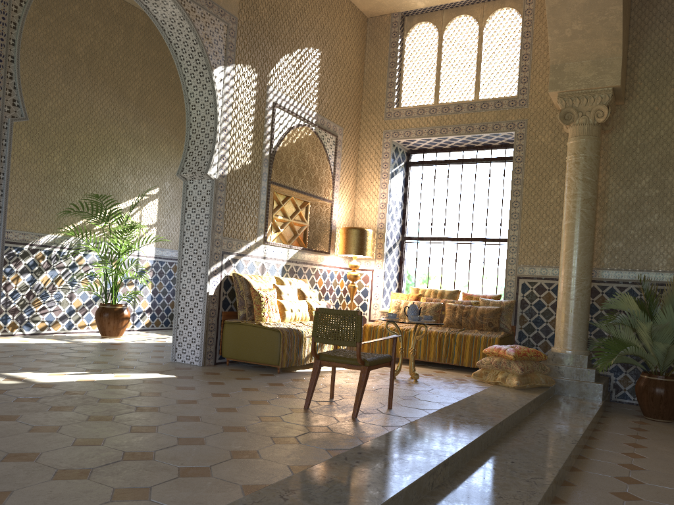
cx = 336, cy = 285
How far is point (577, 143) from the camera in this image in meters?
10.7

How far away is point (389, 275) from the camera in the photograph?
13.9 metres

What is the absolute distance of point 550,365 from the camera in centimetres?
1061

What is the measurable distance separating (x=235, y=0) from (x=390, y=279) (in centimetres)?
692

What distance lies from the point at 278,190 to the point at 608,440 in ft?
23.9

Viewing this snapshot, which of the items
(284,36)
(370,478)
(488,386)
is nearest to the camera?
(370,478)

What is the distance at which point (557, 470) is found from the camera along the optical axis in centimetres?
570

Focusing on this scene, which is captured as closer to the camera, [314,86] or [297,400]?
[297,400]

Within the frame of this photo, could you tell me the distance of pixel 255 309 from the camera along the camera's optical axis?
9.73m

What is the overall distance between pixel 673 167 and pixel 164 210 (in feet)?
38.6

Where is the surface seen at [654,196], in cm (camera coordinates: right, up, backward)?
(594, 165, -1090)

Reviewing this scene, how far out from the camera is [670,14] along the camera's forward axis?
10888 millimetres

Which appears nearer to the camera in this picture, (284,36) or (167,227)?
(284,36)

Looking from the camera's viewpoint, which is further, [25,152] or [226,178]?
[25,152]

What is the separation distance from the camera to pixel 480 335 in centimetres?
1116

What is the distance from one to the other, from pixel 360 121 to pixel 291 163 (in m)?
3.25

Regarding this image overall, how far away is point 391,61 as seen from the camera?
13652 mm

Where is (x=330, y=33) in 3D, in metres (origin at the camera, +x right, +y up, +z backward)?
(-0.13, 5.42, -12.57)

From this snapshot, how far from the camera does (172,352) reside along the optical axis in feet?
32.5

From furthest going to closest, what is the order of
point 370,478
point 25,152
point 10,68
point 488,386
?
point 25,152 → point 488,386 → point 10,68 → point 370,478

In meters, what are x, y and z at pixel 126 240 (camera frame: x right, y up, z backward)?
(-4.90, 1.03, -13.58)

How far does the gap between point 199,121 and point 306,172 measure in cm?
283

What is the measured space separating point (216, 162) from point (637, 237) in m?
7.89
